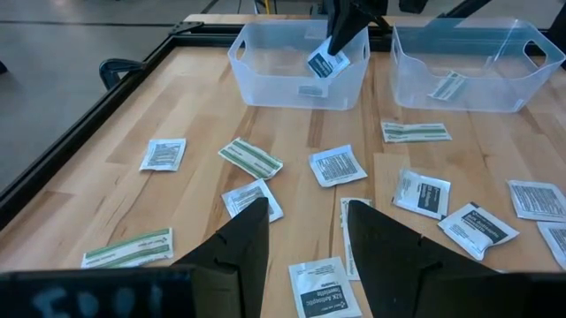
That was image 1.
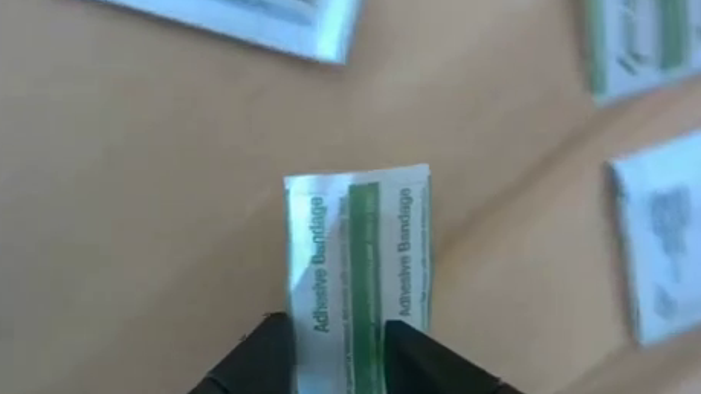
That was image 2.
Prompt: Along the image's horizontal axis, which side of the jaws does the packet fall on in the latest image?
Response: right

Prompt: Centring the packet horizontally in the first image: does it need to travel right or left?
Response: left

